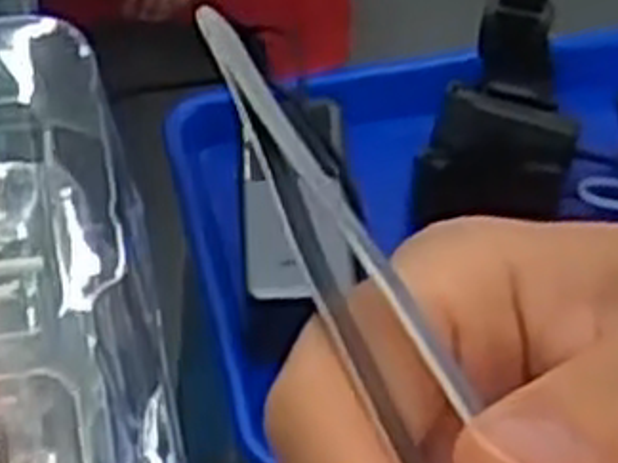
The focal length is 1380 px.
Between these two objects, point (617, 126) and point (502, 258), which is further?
point (617, 126)

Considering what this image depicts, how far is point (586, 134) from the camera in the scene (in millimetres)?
741

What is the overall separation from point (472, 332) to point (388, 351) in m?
0.01

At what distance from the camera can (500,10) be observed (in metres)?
0.70

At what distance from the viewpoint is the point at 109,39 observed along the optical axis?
4.274ft

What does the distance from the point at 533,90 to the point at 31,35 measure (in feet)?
1.75

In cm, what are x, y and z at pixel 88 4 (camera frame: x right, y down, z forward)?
(-20.7, -21.3, 129.8)

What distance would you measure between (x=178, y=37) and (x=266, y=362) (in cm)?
69.3

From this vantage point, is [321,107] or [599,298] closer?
[599,298]

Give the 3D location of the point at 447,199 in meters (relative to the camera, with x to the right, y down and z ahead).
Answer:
(0.068, -0.016, 0.687)

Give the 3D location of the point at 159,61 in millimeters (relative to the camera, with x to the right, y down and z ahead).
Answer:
(-142, -160, 1310)

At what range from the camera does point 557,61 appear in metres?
0.75

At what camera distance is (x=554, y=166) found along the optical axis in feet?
2.28

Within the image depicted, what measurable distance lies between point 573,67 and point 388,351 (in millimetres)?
574

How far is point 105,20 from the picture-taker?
51.66 inches

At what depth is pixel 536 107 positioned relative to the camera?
0.72m

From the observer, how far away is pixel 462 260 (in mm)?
215

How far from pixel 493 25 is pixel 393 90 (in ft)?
0.22

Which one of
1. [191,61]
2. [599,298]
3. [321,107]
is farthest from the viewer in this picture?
[191,61]

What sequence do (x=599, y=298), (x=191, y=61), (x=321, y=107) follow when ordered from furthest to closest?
1. (x=191, y=61)
2. (x=321, y=107)
3. (x=599, y=298)

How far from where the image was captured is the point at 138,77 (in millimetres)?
1300

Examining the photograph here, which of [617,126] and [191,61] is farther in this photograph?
[191,61]
